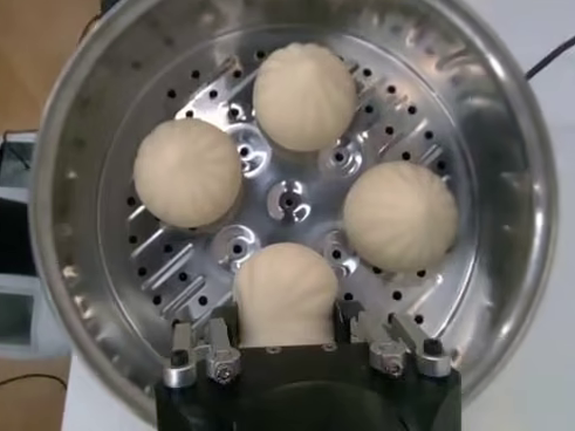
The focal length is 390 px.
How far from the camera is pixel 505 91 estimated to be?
23.3 centimetres

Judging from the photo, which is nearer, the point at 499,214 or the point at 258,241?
the point at 499,214

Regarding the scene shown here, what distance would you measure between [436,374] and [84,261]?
21.5 centimetres

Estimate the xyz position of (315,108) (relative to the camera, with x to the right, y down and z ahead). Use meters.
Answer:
(0.018, -0.069, 0.251)

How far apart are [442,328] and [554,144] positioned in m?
0.322

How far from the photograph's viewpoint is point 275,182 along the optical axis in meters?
0.290

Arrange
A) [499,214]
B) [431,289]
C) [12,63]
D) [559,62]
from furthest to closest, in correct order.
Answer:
[12,63]
[559,62]
[431,289]
[499,214]

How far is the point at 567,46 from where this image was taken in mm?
379

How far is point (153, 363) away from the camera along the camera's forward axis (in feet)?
0.804

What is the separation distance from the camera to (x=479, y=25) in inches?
9.11

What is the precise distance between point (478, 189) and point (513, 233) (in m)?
0.044

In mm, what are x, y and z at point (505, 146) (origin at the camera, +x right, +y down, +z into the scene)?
(130, -41, 238)

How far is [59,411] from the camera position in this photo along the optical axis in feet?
3.439

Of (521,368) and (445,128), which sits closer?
(445,128)

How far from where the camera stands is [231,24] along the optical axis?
28.9cm

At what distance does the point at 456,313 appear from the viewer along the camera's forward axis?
0.266 meters

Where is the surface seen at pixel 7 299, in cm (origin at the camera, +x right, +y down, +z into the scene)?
(-66.3, 19.8, 86.8)

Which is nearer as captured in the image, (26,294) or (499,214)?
(499,214)

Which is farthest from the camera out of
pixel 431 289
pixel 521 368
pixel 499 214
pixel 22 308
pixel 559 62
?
pixel 22 308

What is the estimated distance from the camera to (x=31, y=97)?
47.78 inches

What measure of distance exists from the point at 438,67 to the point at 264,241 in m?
0.171

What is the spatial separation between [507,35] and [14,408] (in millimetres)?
1415

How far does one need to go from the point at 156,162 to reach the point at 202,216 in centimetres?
4.6
